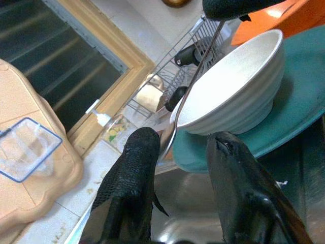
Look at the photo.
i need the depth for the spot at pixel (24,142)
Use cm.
45.4 cm
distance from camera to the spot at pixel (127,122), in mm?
496 mm
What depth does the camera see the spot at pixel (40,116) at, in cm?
52.5 cm
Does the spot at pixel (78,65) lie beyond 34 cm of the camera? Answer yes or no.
Yes
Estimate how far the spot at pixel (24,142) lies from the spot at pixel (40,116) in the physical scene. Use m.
0.093 m
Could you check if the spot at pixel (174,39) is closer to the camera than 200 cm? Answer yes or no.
Yes
